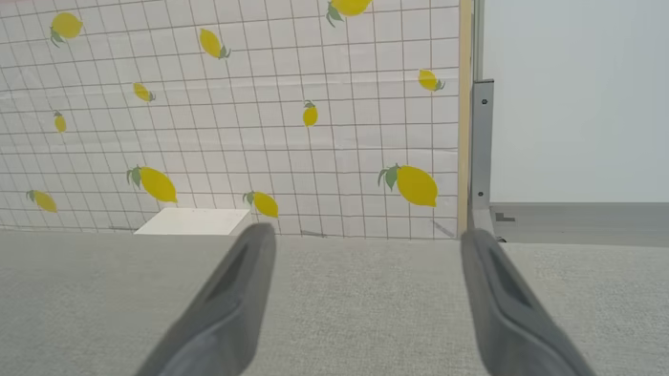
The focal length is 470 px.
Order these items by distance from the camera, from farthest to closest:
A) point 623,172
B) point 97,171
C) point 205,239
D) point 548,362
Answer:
point 97,171 → point 623,172 → point 205,239 → point 548,362

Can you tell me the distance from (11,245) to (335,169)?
576mm

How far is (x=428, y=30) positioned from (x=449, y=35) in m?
0.04

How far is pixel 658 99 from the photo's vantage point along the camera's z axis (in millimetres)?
901

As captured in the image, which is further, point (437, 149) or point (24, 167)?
point (24, 167)

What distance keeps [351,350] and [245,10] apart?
28.89 inches

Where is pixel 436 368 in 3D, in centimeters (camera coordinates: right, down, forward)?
(6.4, 11.4, 29.3)

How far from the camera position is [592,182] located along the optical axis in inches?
39.48

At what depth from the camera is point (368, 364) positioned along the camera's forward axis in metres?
0.30

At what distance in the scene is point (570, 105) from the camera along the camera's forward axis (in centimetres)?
94.8

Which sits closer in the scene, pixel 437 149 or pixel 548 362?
pixel 548 362

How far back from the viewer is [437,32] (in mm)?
812

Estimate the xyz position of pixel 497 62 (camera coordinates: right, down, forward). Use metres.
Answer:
(0.330, -0.253, 0.945)

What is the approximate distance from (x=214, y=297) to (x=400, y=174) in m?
0.86

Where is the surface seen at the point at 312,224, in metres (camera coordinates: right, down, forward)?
(-0.047, 0.081, 1.033)

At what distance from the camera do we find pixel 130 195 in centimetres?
112.9

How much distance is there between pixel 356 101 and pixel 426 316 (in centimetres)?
61.5

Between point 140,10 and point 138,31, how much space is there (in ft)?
0.14

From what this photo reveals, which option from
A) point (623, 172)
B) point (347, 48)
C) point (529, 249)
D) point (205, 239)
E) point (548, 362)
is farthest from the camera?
point (623, 172)

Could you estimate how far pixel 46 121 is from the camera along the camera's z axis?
1.09 meters

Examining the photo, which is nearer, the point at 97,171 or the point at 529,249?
the point at 529,249

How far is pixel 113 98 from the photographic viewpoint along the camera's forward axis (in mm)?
1025

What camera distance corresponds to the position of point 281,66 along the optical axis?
906 mm
